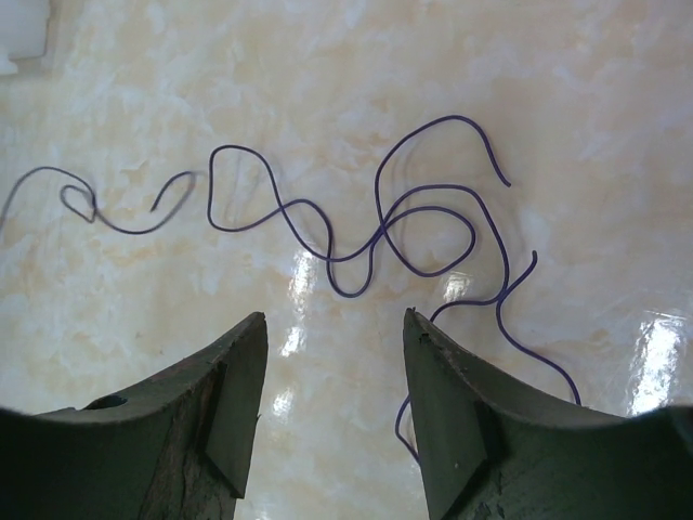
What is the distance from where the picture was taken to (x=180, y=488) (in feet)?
0.217

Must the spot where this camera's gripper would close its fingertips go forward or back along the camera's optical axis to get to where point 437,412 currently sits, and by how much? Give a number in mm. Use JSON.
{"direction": "back", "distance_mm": 53}

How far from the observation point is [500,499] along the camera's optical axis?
0.210 feet

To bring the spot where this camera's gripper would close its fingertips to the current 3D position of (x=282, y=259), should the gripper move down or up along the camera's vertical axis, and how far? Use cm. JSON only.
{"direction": "up", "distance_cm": 2.3}

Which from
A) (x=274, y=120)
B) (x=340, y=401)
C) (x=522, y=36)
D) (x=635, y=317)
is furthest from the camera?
(x=274, y=120)

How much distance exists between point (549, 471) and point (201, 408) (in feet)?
0.185

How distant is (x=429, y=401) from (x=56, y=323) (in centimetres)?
32.6

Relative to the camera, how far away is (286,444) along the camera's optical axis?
0.776 feet

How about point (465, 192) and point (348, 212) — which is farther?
point (348, 212)

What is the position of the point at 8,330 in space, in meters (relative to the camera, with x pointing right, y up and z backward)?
(-0.280, -0.056, -0.347)

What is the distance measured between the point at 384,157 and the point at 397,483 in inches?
6.47

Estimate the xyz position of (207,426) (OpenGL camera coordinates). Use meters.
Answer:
(-0.026, -0.030, -0.079)

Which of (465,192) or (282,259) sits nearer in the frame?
(465,192)

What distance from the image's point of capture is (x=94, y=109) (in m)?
0.312

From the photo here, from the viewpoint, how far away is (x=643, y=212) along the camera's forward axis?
17.2 cm

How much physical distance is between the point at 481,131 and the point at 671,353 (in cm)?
12.2

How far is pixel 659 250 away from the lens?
0.169 m

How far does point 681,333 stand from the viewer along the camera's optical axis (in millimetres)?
165

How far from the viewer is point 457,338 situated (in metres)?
0.201

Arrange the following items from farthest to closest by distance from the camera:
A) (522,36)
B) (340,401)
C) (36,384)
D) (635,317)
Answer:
(36,384) > (340,401) > (522,36) > (635,317)

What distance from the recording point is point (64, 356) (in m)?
0.317

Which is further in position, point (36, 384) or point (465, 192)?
point (36, 384)

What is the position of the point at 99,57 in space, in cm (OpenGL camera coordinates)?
(-18.4, 15.3, -31.2)

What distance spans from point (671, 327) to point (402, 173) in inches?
5.21

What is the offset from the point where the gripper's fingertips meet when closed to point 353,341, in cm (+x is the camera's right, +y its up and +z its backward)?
(0.7, -2.1, -7.3)

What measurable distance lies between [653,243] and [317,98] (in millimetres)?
176

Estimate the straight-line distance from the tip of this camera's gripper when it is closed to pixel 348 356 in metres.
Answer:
0.079
